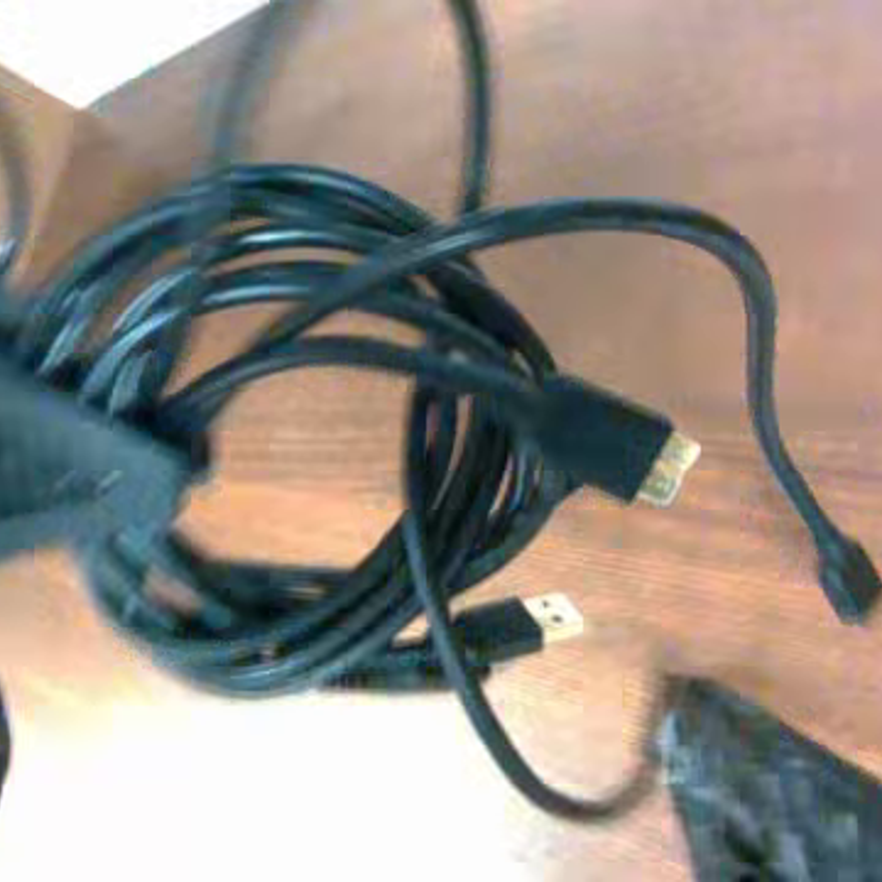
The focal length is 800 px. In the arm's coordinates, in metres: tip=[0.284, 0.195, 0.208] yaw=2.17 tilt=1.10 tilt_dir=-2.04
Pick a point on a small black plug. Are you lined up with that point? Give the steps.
Small black plug: at (851, 584)
Spot straight below the gripper: (837, 797)
Error right in the image ≈ 0.020 m
Error up in the image ≈ 0.061 m
Image right, in the arm's axes = (cos(yaw), sin(yaw)) = (cos(2.17), sin(2.17)) = (-0.564, 0.826)
Image up, in the arm's axes = (-sin(yaw), cos(yaw)) = (-0.826, -0.564)
Move = error right · image right + error up · image up = 0.020 · (-0.564, 0.826) + 0.061 · (-0.826, -0.564) = (-0.062, -0.018) m
Goal = tip + move = (0.284, 0.195) + (-0.062, -0.018) = (0.222, 0.177) m
Length of the move = √((-0.062)² + (-0.018)²) = 0.065 m
Lined up (within 0.02 m)? 0.065 ≥ 0.02, so no
